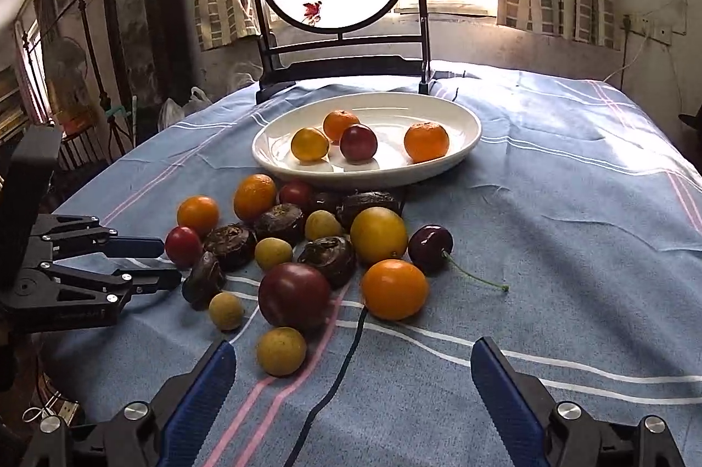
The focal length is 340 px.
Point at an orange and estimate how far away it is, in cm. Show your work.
Location: (395, 289)
Opposite edges: (361, 290), (429, 290)
Size in the image = 429 - 361 = 68 px
Real size ≈ 3.8 cm
Distance = focal length × real size / size in the image = 340 × 3.8 / 68 = 19.0 cm
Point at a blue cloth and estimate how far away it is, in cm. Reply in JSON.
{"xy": [572, 262], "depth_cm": 19.4}
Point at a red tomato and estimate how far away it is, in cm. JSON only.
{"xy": [184, 246], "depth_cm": 24.4}
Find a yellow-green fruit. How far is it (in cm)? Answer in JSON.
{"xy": [281, 351], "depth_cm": 16.2}
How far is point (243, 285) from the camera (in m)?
0.232
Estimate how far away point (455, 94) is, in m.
0.545
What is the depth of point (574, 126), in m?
0.401
